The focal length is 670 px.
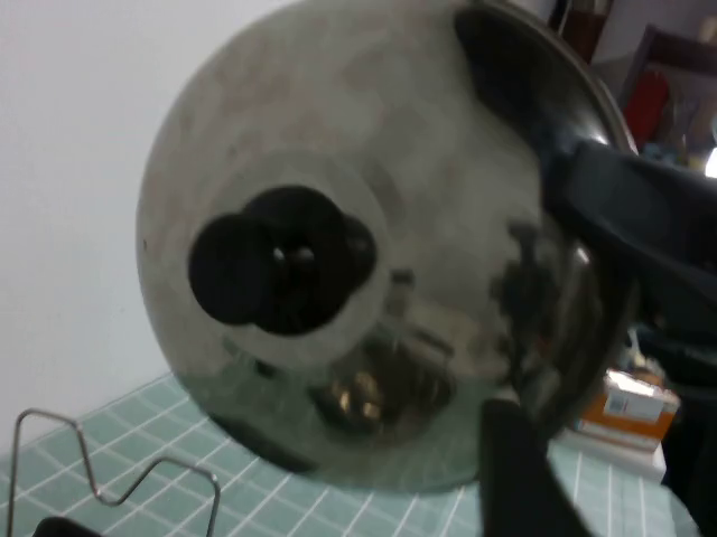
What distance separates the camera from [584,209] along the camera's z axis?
19.2 cm

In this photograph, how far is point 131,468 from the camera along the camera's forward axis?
632mm

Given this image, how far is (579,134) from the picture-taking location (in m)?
0.199

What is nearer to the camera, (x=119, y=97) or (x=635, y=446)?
(x=119, y=97)

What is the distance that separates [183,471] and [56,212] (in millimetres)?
268

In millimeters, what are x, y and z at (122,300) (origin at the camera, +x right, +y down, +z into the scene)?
(-258, 25, 757)

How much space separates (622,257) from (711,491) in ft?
0.357

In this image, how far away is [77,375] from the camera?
73.1 cm

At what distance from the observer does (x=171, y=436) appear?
2.297 feet

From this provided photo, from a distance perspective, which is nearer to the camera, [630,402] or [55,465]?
[55,465]

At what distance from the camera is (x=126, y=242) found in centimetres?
71.8

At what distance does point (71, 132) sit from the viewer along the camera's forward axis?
1.885ft

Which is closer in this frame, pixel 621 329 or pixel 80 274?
pixel 621 329

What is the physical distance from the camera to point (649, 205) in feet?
0.659

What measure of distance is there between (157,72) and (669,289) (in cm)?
56.9

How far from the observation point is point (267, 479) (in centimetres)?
67.7

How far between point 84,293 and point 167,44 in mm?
260

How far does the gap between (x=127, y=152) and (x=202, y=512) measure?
0.345m

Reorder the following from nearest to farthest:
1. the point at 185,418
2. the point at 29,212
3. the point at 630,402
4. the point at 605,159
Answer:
the point at 605,159
the point at 29,212
the point at 185,418
the point at 630,402

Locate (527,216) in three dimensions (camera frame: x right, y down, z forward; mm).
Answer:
(52, -18, 203)

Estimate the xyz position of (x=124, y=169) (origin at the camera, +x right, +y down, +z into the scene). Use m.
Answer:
(-0.224, -0.106, 0.664)

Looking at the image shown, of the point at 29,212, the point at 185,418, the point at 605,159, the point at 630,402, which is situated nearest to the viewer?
the point at 605,159

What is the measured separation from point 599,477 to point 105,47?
75.2 cm
